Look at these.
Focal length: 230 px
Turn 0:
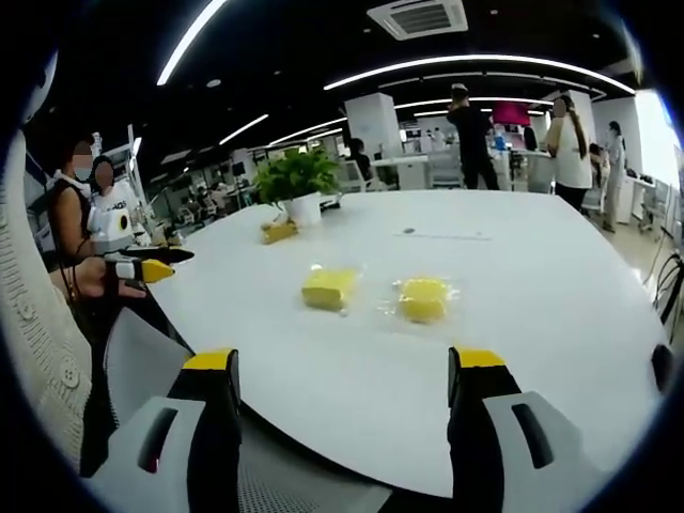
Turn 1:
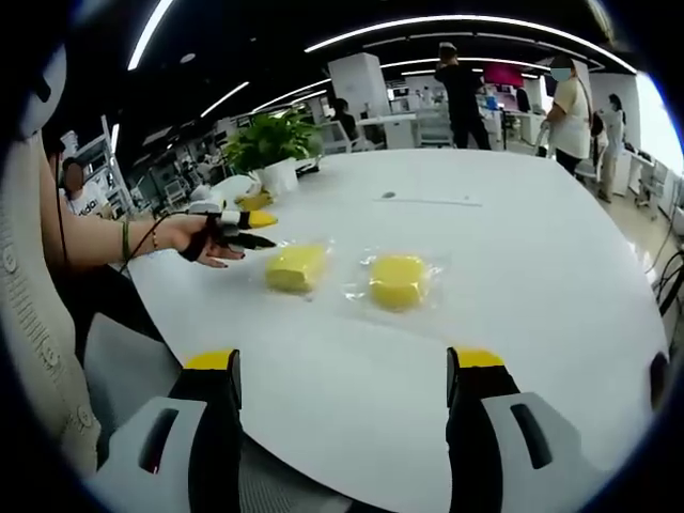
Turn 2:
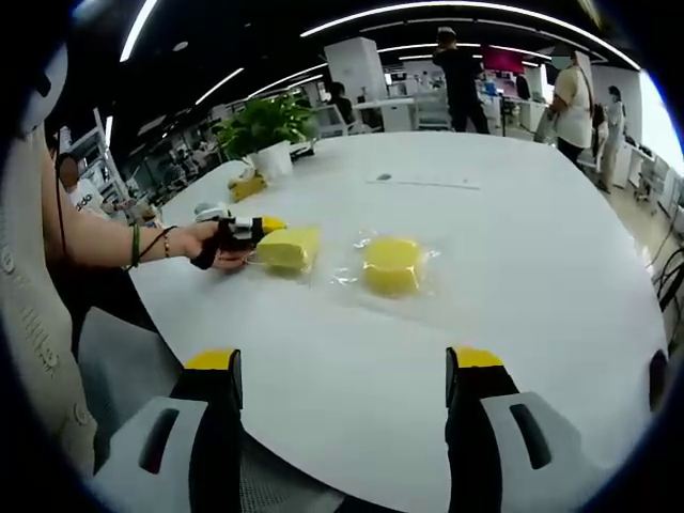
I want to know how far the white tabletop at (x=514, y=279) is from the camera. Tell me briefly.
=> The depth is 24.5 cm.
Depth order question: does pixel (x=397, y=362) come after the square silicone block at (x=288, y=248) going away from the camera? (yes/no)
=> no
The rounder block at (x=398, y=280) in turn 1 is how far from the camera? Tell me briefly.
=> I'd estimate 29.0 cm.
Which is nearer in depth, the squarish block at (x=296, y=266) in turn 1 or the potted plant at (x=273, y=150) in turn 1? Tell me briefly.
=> The squarish block is nearer.
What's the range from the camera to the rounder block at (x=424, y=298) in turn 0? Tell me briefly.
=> Maybe 32.7 cm.
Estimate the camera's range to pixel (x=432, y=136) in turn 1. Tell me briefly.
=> The depth is 266.4 cm.
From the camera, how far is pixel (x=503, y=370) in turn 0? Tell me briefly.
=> It's 7.0 cm away.
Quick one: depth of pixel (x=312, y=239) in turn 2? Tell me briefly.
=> Its depth is about 36.3 cm.
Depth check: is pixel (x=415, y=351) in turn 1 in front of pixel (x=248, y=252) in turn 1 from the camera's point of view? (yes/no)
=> yes
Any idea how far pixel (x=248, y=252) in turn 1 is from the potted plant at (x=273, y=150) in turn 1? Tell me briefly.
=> Just about 40.6 cm.
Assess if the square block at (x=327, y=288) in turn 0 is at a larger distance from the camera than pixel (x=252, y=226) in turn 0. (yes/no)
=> no
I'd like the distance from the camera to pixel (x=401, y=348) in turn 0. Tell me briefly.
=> I'd say 29.2 cm.
